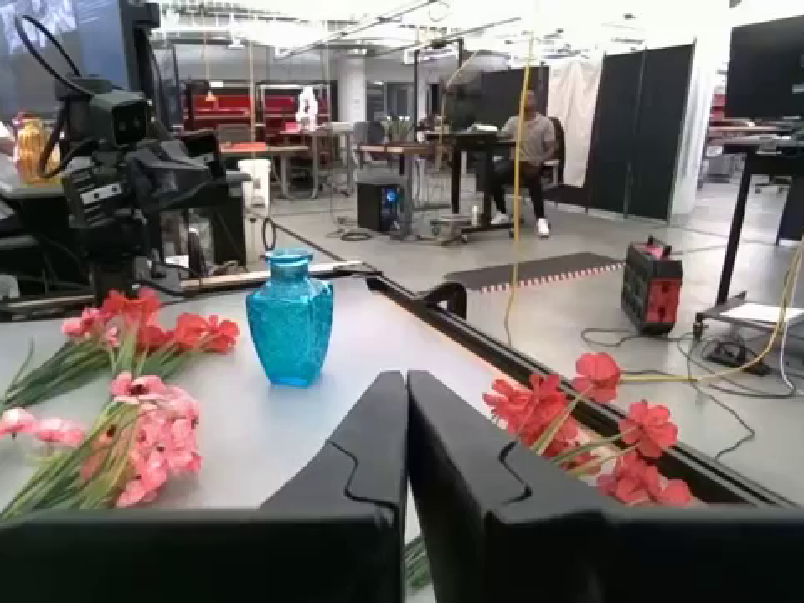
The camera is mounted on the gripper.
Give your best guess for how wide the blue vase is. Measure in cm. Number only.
8.4
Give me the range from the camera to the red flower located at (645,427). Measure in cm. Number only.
34.3
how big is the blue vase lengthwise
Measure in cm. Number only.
13.3
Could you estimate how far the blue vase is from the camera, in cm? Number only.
50.9
